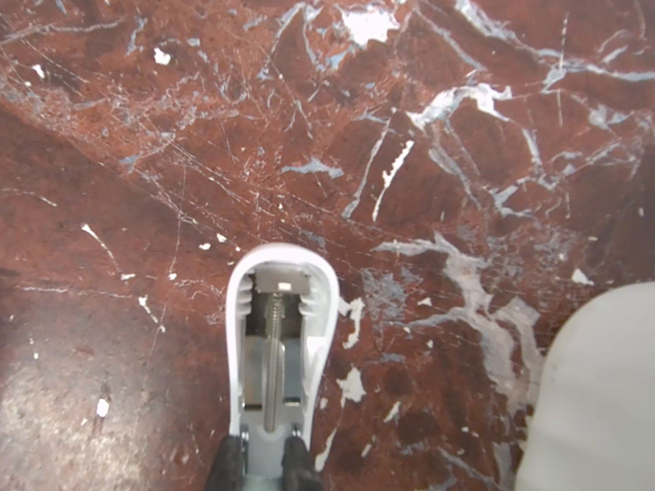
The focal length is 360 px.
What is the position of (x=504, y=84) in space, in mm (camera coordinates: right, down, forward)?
(66, -58, 156)

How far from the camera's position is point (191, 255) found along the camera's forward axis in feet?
0.384

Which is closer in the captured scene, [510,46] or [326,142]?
[326,142]

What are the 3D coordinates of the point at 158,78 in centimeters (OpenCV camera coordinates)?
(-6.0, -5.6, 11.9)

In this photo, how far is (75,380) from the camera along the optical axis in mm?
103

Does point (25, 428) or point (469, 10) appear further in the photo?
point (469, 10)

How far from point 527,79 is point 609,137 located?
1.52 inches

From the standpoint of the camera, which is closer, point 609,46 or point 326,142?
point 326,142

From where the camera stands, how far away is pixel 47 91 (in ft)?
0.356

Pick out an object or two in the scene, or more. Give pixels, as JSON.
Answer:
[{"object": "white plastic stapler shell", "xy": [281, 323]}]

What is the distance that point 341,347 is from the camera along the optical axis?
0.128 meters

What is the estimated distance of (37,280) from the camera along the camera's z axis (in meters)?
0.103

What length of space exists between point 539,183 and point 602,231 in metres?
0.029

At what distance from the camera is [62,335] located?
0.339 ft

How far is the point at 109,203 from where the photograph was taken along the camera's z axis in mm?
111

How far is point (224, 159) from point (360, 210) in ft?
0.170

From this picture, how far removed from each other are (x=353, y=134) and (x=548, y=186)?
77mm

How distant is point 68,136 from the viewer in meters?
0.109
